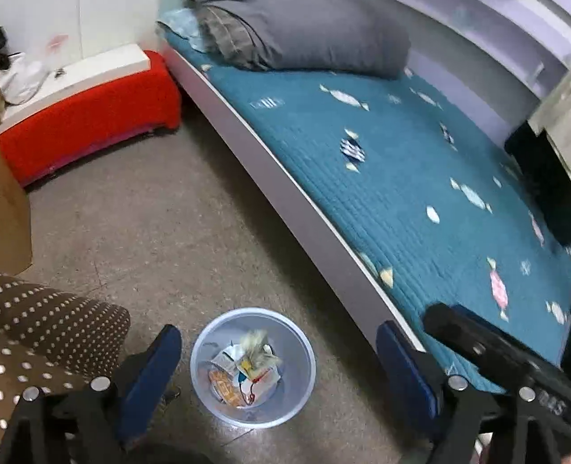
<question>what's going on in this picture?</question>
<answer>it's a view down at a bedroom-like floor with a small round bin of rubbish between a bed and some other furniture, with dark gripper parts at the bottom edge.</answer>
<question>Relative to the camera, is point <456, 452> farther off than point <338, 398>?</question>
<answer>No</answer>
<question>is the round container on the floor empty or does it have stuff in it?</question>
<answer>it has some wrappers and other bits of rubbish in it.</answer>
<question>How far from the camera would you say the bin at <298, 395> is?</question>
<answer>~49.6 cm</answer>
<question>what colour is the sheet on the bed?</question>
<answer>teal blue with a scattered pattern</answer>
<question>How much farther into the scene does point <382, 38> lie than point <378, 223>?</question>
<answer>~33.5 cm</answer>
